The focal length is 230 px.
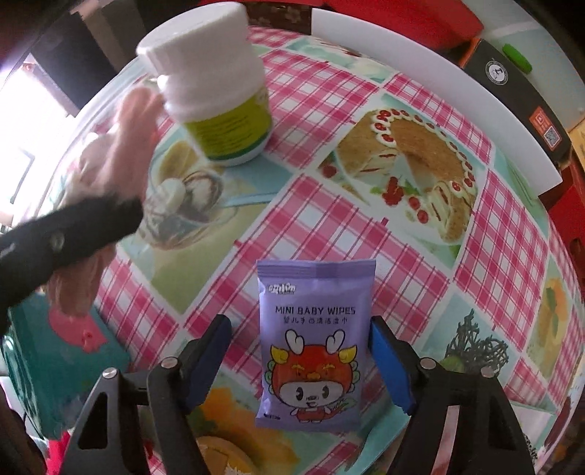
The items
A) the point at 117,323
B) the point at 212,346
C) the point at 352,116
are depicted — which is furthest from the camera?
the point at 352,116

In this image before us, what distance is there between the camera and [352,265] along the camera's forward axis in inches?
3.82

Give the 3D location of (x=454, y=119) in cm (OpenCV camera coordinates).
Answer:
(14.3, -12.5, 13.6)

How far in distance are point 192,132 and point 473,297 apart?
7.59 inches

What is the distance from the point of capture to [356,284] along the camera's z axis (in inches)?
3.73

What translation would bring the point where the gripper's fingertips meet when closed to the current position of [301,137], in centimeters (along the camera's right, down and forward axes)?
(0.2, -11.5, 0.1)

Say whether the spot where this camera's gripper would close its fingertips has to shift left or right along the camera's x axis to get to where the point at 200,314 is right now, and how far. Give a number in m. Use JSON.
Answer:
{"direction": "left", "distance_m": 0.052}

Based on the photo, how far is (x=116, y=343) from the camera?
0.341 feet

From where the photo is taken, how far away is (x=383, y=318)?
110mm

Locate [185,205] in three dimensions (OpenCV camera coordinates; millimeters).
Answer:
(-67, -32, 122)

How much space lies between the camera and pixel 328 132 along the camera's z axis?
132mm

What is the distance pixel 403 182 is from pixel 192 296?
14.3 centimetres

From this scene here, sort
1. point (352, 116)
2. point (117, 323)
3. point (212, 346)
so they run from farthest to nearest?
1. point (352, 116)
2. point (117, 323)
3. point (212, 346)

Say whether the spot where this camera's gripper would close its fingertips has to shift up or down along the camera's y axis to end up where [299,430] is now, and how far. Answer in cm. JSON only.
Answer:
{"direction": "down", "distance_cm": 5.6}

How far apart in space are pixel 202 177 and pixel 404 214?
12.6cm

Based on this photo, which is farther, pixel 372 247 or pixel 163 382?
pixel 372 247

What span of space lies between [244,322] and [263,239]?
0.145 feet

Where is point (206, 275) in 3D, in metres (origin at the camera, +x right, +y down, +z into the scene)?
(-0.049, 0.009, 0.114)

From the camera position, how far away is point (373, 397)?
0.10 meters

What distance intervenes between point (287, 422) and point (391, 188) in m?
0.14

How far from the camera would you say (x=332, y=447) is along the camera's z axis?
0.306 feet

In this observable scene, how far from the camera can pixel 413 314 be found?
110mm

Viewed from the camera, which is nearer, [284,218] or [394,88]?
[284,218]

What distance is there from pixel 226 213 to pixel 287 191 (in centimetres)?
3.7

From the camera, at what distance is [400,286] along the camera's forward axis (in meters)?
0.11

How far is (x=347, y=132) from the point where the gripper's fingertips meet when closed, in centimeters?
12.6

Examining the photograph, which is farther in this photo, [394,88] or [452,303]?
[394,88]
